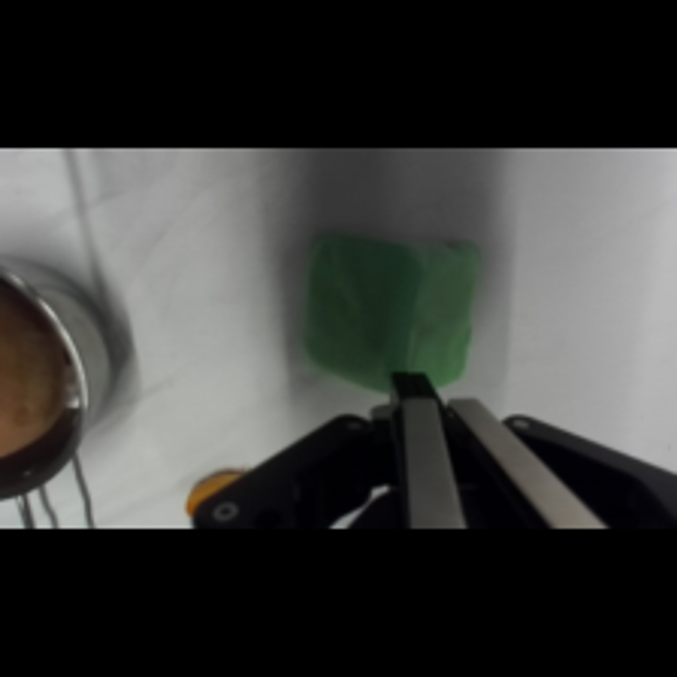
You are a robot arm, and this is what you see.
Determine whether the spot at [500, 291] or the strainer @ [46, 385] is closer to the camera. the strainer @ [46, 385]
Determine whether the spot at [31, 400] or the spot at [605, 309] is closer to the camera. the spot at [31, 400]
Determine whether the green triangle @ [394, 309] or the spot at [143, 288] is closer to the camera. the green triangle @ [394, 309]
